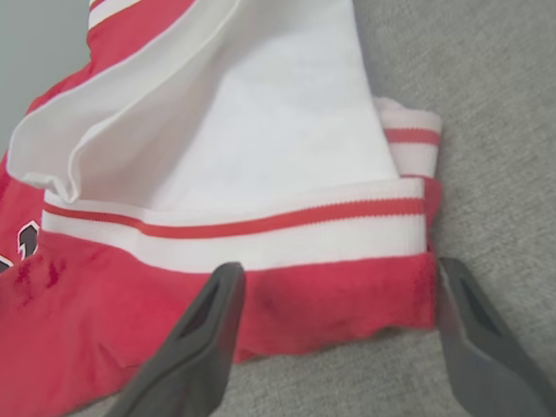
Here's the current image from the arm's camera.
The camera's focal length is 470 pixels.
From the look of it, the spot at pixel 222,26 is 5 in from the camera.
The distance from the camera to the spot at pixel 258,306 is 5 in.
The distance from the camera to the spot at pixel 355,157 is 4 in.
The camera is separated from the spot at pixel 373,3 by 6 in.
The spot at pixel 289,25 has a depth from the camera of 5 in.
From the viewpoint of this photo, the spot at pixel 319,192 is 4 in away.
Seen from the camera, the spot at pixel 267,128 lies at a depth of 5 in.
